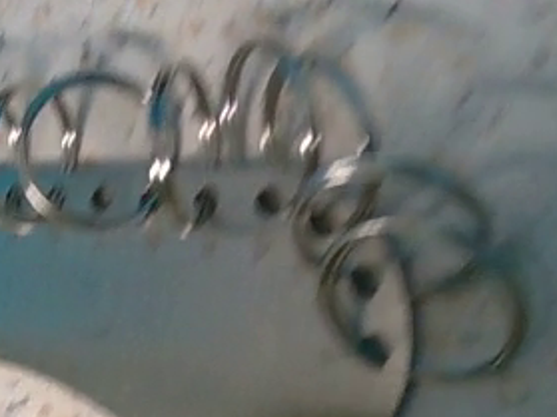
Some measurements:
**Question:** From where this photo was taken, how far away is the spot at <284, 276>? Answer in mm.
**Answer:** 107 mm.

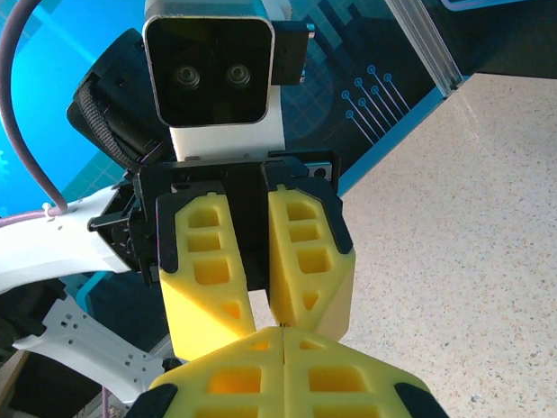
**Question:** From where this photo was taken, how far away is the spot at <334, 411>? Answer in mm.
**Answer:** 58 mm.

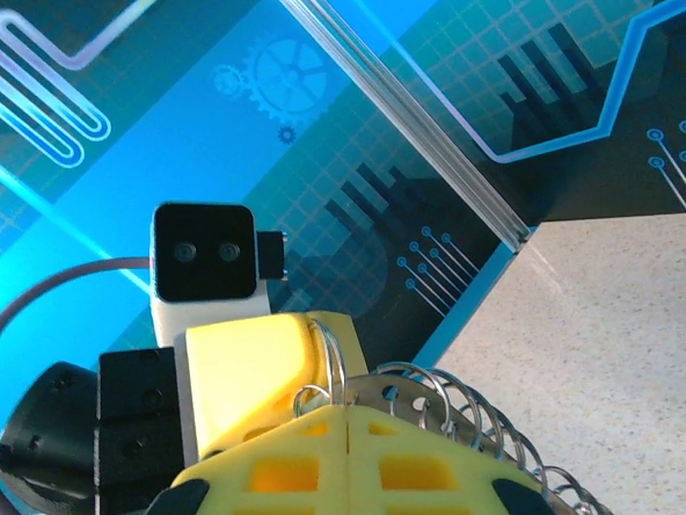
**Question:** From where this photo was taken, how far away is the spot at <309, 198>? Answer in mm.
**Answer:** 763 mm.

